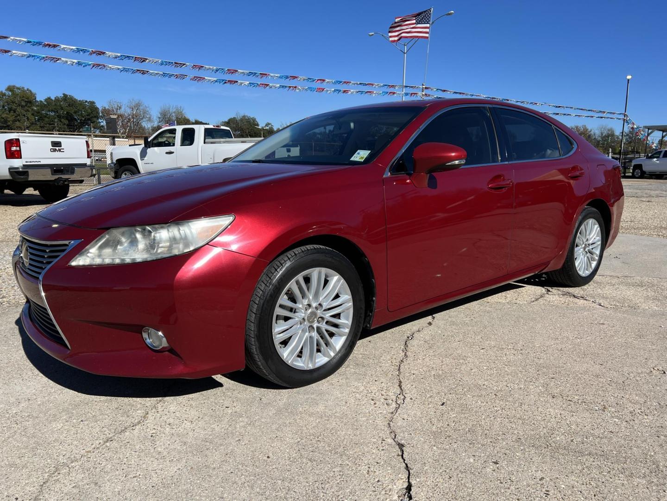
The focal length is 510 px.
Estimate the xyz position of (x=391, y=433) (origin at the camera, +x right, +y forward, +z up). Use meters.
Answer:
(0.26, 2.33, -0.84)

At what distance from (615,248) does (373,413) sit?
5642 millimetres

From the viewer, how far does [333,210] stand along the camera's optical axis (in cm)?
272

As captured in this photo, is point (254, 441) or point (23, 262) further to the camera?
point (23, 262)

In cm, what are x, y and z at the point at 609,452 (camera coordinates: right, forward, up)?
(117, 218, -86)

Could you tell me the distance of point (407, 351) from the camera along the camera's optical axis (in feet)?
10.8

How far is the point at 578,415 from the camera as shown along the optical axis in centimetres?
248

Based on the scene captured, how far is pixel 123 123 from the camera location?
5609 centimetres

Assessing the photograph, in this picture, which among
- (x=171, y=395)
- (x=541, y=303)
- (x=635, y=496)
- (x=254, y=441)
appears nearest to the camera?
(x=635, y=496)

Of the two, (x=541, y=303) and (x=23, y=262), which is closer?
(x=23, y=262)

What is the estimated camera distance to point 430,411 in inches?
99.6

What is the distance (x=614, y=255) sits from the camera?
6.36 metres

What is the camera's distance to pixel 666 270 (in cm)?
553

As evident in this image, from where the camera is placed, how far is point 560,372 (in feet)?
9.73

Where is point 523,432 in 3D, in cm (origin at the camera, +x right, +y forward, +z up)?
(87, 233, -83)

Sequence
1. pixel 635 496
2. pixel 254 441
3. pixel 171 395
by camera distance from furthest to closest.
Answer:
pixel 171 395 > pixel 254 441 > pixel 635 496

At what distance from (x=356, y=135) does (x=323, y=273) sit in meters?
1.18

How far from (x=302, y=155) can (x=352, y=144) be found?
39cm

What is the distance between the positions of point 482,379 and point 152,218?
1.96 m

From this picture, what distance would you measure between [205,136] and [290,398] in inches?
495

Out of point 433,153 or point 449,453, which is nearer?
point 449,453

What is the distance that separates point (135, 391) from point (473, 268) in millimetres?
2271

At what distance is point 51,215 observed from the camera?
2820mm
